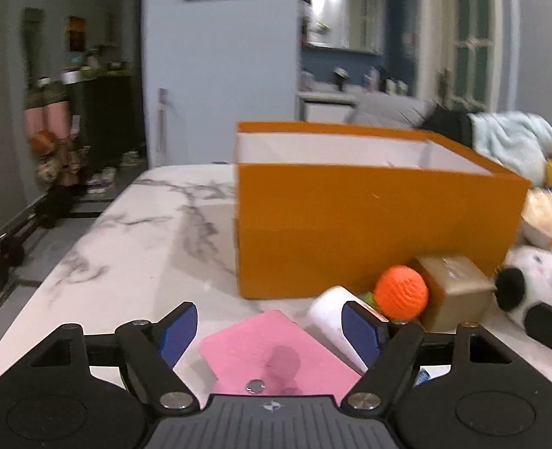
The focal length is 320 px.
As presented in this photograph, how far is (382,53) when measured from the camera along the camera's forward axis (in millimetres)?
2158

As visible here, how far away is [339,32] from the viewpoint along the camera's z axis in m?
2.104

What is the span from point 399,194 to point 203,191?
1.091 feet

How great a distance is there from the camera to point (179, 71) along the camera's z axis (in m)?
1.646

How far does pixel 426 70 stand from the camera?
67.18 inches

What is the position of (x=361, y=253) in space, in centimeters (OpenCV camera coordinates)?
(6.9, 2.3, 25.2)

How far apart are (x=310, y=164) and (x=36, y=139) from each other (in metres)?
2.628

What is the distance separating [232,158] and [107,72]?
2.237 meters

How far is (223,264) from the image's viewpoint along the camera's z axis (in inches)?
12.26

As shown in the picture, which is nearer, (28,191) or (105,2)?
(28,191)

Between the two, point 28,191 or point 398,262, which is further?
point 28,191

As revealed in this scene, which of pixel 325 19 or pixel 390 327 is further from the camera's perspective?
pixel 325 19

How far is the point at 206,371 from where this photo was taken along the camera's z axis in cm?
19.5

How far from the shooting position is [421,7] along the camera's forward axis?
1.524 meters

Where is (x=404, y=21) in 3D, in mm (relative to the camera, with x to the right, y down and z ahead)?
(921, -1461, 1823)

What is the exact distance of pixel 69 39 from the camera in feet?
7.287

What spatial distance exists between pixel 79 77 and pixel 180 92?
4.598 ft
